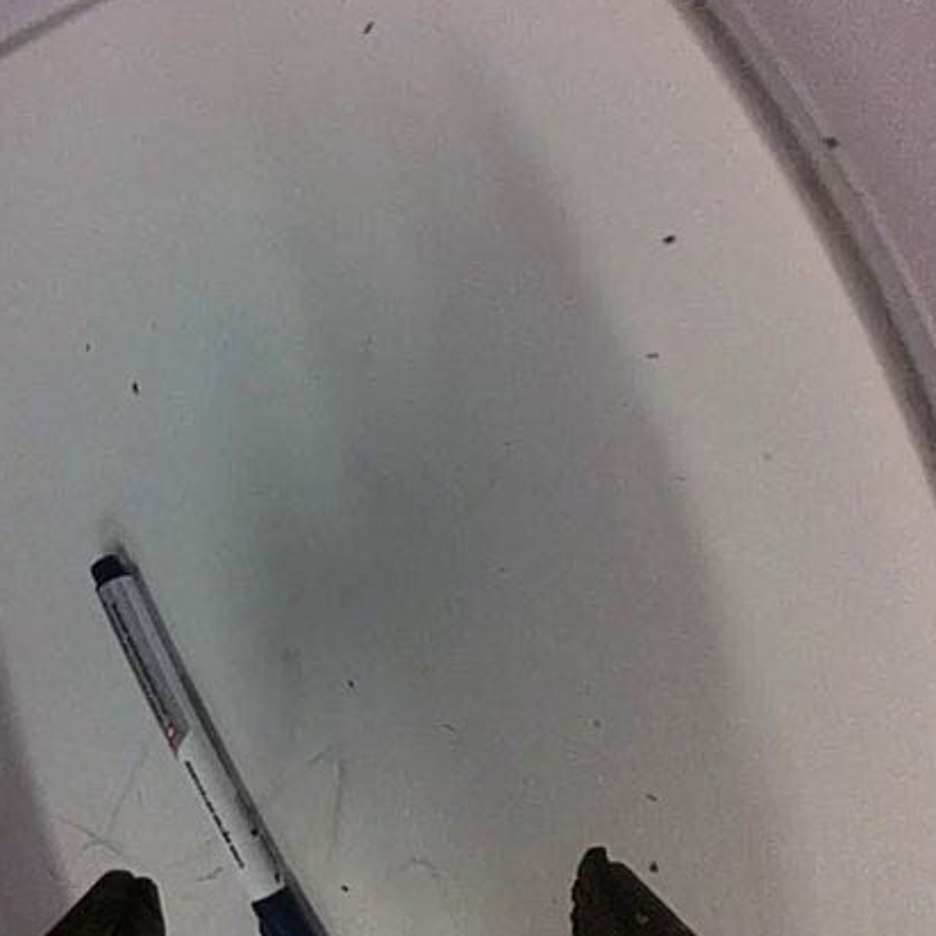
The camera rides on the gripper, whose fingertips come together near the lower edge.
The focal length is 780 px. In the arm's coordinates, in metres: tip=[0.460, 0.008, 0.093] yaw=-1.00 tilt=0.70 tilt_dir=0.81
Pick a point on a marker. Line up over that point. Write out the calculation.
Marker: pixel (207, 778)
Where the gripper would land: (446, 800)
Error right in the picture ≈ -0.064 m
Error up in the picture ≈ 0.004 m
Picture right, in the arm's axes = (cos(yaw), sin(yaw)) = (cos(-1.00), sin(-1.00)) = (0.540, -0.841)
Picture up, in the arm's axes = (-sin(yaw), cos(yaw)) = (0.841, 0.540)
Move = error right × picture right + error up × picture up = -0.064 × (0.540, -0.841) + 0.004 × (0.841, 0.540) = (-0.031, 0.056) m
New position = tip + move = (0.460, 0.008) + (-0.031, 0.056) = (0.429, 0.064) m
Distance to move = √((-0.031)² + 0.056²) = 0.064 m
Already lined up (within 0.02 m)? 0.064 ≥ 0.02, so no
